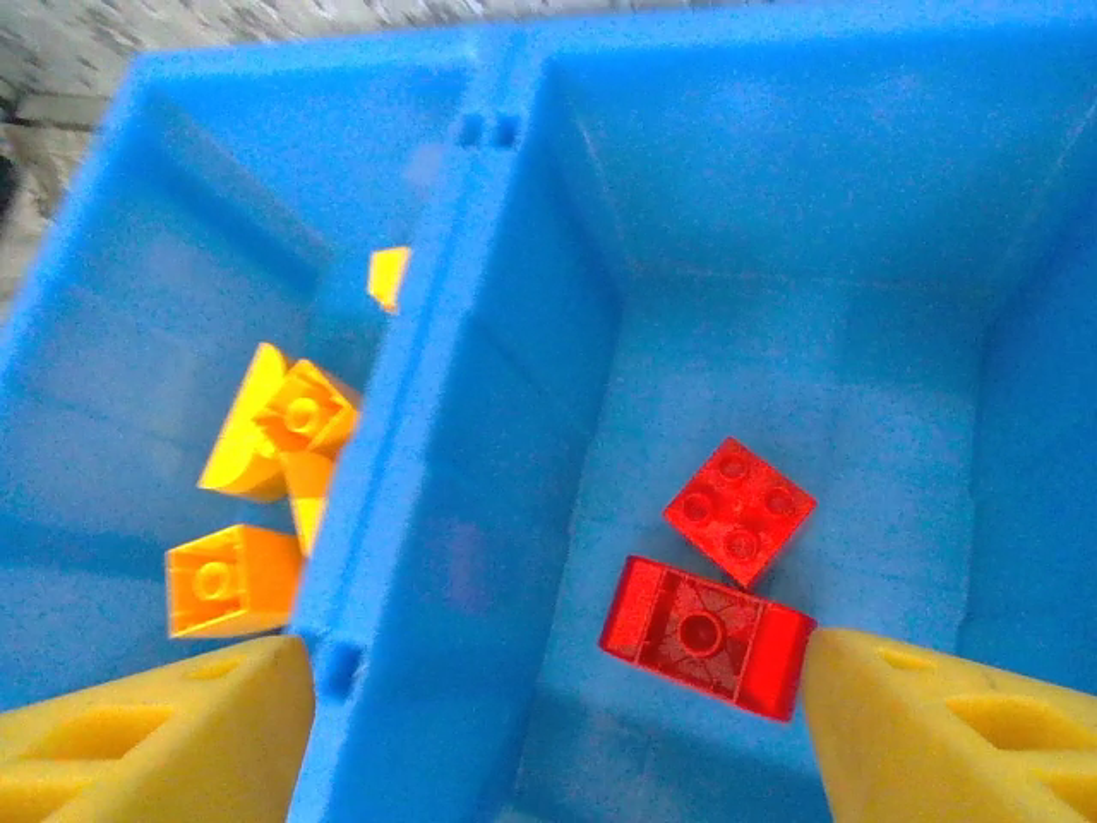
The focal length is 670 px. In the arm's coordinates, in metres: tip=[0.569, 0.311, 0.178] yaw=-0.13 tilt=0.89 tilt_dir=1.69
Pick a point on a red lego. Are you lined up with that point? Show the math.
Red lego: at (729, 643)
Spot straight below the gripper: (677, 685)
Gap right in the picture: about 0.017 m
Gap up in the picture: about 0.011 m
Picture right, in the arm's axes = (cos(yaw), sin(yaw)) = (cos(-0.13), sin(-0.13)) = (0.992, -0.130)
Picture up, in the arm's axes = (-sin(yaw), cos(yaw)) = (0.130, 0.992)
Move = gap right * picture right + gap up * picture up = 0.017 * (0.992, -0.130) + 0.011 * (0.130, 0.992) = (0.018, 0.009) m
Target = tip + move = (0.569, 0.311) + (0.018, 0.009) = (0.587, 0.320) m
Distance to move = sqrt(0.018^2 + 0.009^2) = 0.02012 m
Lined up (within 0.02 m)? 0.02012 >= 0.02, so no
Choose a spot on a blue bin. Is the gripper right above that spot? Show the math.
Blue bin: at (797, 232)
Spot straight below the gripper: (677, 685)
Gap right in the picture: about 0.054 m
Gap up in the picture: about 0.133 m
Picture right, in the arm's axes = (cos(yaw), sin(yaw)) = (cos(-0.13), sin(-0.13)) = (0.992, -0.130)
Picture up, in the arm's axes = (-sin(yaw), cos(yaw)) = (0.130, 0.992)
Move = gap right * picture right + gap up * picture up = 0.054 * (0.992, -0.130) + 0.133 * (0.130, 0.992) = (0.071, 0.125) m
Target = tip + move = (0.569, 0.311) + (0.071, 0.125) = (0.640, 0.436) m
Distance to move = sqrt(0.071^2 + 0.125^2) = 0.144 m
Lined up (within 0.02 m)? 0.144 >= 0.02, so no
